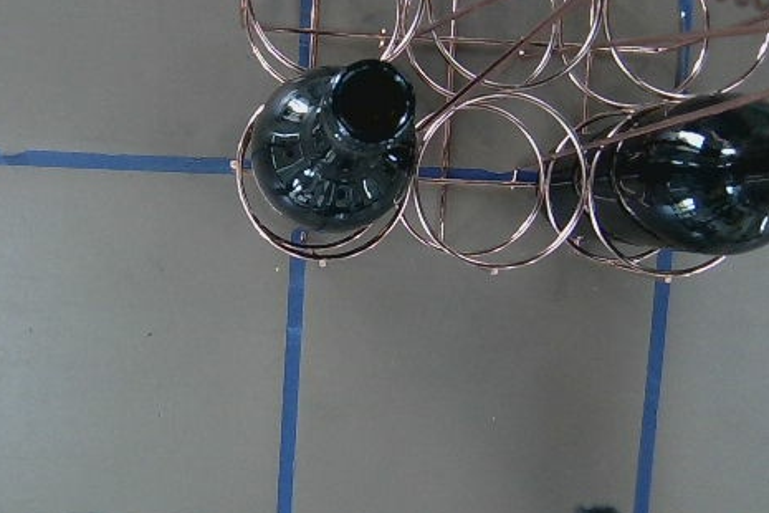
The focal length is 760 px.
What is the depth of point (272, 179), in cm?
32.1
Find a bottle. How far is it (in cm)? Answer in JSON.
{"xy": [326, 161], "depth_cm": 29.5}
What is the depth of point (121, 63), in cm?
47.5
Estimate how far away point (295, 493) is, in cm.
50.2
